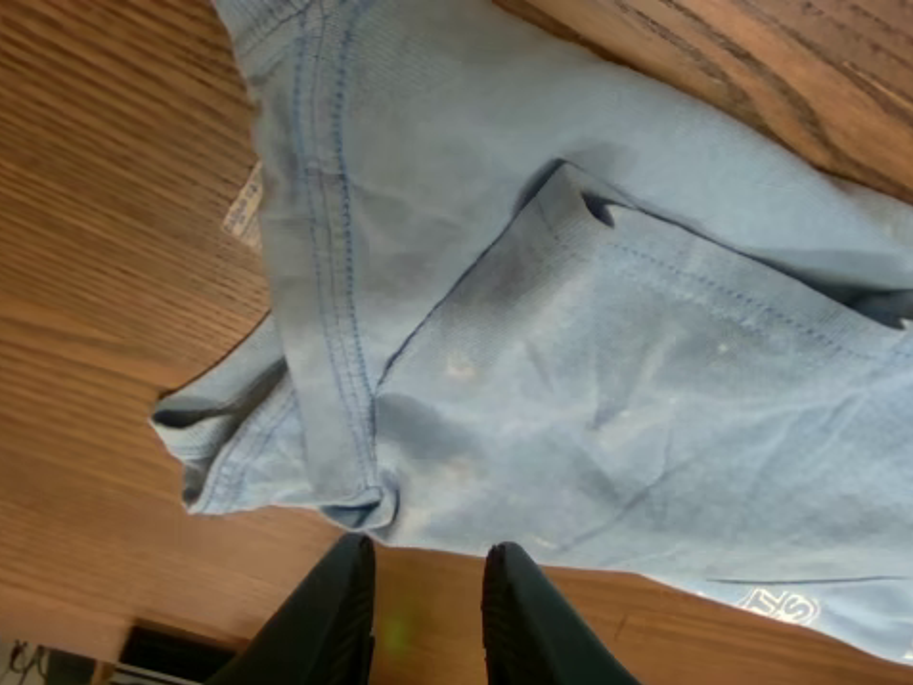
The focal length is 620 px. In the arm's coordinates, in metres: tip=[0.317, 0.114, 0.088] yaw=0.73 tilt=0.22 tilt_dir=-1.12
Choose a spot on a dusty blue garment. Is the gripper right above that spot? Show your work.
Dusty blue garment: at (632, 353)
Going straight down, the gripper lands at: (452, 265)
Offset right in the picture ~ 0.051 m
Offset up in the picture ~ -0.022 m
Picture right, in the arm's axes = (cos(yaw), sin(yaw)) = (cos(0.73), sin(0.73)) = (0.745, 0.667)
Picture up, in the arm's axes = (-sin(yaw), cos(yaw)) = (-0.667, 0.745)
Move = offset right * picture right + offset up * picture up = 0.051 * (0.745, 0.667) + (-0.022) * (-0.667, 0.745) = (0.053, 0.018) m
Target = tip + move = (0.317, 0.114) + (0.053, 0.018) = (0.370, 0.132) m
Length of the move = sqrt(0.053**2 + 0.018**2) = 0.056 m
Lined up (within 0.02 m)? 0.056 >= 0.02, so no
